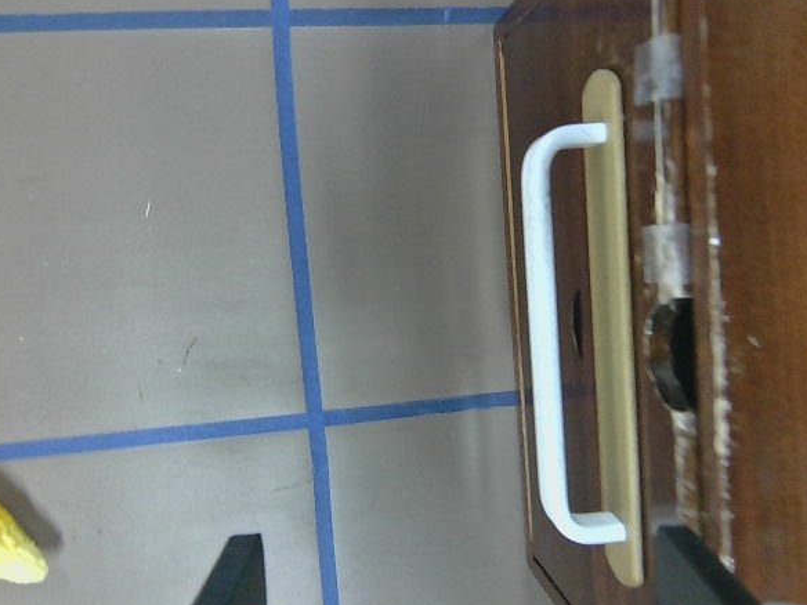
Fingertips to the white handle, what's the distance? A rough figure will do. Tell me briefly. 12 centimetres from the fingertips.
